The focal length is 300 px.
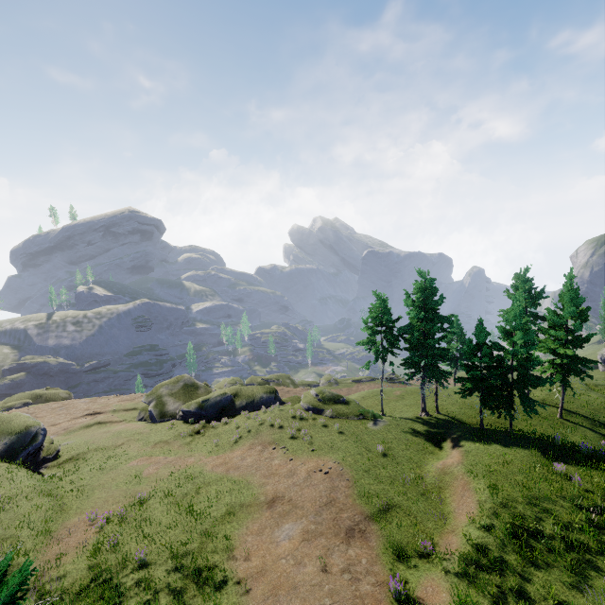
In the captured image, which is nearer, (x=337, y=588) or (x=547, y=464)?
(x=337, y=588)

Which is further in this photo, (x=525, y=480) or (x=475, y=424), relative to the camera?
(x=475, y=424)

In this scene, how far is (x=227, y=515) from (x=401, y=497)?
1066 cm

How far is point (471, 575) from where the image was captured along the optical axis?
12461 millimetres

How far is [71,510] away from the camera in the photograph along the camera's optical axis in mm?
21062

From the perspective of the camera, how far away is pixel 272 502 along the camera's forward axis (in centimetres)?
1916

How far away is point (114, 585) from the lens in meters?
13.9

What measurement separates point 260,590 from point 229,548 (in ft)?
11.0

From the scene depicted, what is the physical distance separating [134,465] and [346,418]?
64.1 ft

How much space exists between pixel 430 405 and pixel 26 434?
4099 centimetres

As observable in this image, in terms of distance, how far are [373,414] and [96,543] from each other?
21610 mm

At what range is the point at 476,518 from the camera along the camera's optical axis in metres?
15.4

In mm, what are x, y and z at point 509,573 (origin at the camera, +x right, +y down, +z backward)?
(8472, 11059, -12352)

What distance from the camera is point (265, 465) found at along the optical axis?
23.5 m

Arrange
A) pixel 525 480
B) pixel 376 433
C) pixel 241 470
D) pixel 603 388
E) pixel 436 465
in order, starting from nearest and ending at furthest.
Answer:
pixel 525 480, pixel 436 465, pixel 241 470, pixel 376 433, pixel 603 388

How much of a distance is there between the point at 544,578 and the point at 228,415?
2925 centimetres

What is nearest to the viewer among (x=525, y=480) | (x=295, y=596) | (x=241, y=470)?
(x=295, y=596)

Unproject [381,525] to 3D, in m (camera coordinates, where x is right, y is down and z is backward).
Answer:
(4.36, 12.30, -16.72)

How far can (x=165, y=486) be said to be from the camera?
22.7 metres

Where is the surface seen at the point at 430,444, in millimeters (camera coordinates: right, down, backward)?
(10004, 11111, -23625)

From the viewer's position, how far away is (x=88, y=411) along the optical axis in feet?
168

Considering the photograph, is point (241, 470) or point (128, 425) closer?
point (241, 470)

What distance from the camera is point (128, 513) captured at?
19.6 meters
